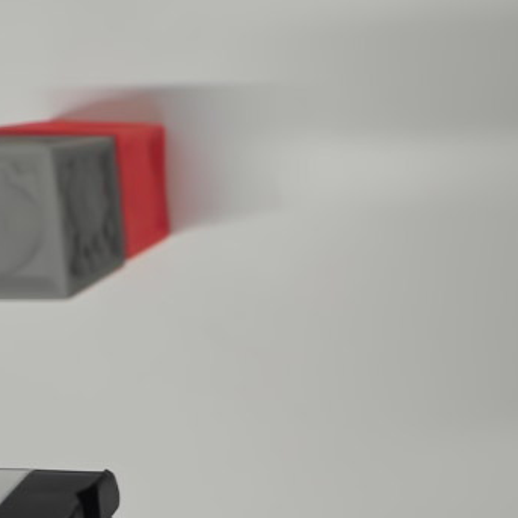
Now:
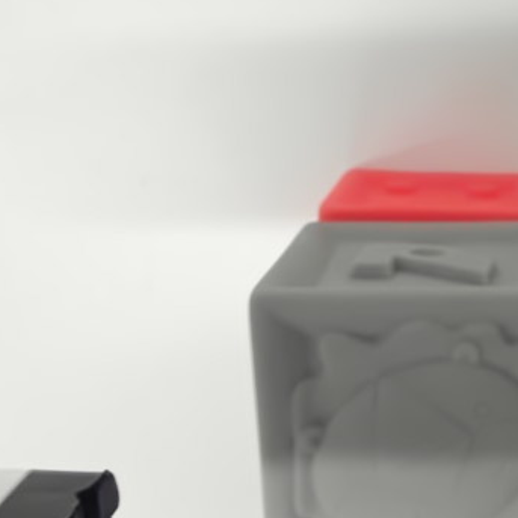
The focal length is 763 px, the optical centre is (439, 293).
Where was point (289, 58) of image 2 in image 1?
[8, 52]
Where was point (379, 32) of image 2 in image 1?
[61, 37]
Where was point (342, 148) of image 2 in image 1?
[44, 107]
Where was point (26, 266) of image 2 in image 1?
out of view
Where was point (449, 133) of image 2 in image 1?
[109, 98]
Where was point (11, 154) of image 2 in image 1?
out of view
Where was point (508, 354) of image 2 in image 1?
[19, 178]
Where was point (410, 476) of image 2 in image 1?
out of view
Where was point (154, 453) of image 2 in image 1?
out of view
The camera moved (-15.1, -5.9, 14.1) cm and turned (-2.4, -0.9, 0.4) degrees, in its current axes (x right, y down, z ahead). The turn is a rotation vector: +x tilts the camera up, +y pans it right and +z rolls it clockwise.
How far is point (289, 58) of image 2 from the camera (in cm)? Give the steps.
In image 1: (8, 52)
Lens distortion: small
With the camera's turn undone = (8, 52) rotated by (2.4, 0.9, -0.4) degrees = (16, 22)
Disparity in x = 16 − 289 = -273 px
Pixels from centre = 16 − 439 = -423 px
Depth = (focal length × move right − pixels from centre × move ahead) / disparity = (763 × (-15.1) − (-423) × 14.1) / (-273) = (-11521.3 − (-5964.3)) / (-273) = -5557 / (-273) = 20.4 cm
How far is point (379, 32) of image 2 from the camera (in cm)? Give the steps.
In image 1: (61, 37)
Lens distortion: small
With the camera's turn undone = (61, 37) rotated by (2.4, 0.9, -0.4) degrees = (68, 6)
Disparity in x = 68 − 379 = -311 px
Pixels from centre = 68 − 439 = -371 px
Depth = (focal length × move right − pixels from centre × move ahead) / disparity = (763 × (-15.1) − (-371) × 14.1) / (-311) = (-11521.3 − (-5231.1)) / (-311) = -6290.2 / (-311) = 20.2 cm
